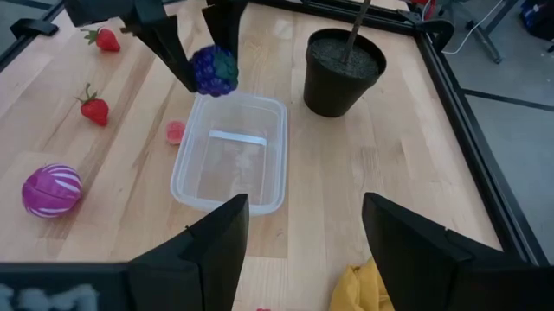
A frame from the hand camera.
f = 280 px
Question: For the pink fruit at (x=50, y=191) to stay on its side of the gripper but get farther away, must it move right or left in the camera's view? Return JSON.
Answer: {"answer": "left"}

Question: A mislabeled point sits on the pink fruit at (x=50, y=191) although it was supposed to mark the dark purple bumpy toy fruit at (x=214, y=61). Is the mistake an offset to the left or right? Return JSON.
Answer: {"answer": "left"}

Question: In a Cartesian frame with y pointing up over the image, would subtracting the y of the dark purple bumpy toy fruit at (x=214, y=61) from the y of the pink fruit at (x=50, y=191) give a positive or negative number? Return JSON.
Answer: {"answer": "negative"}

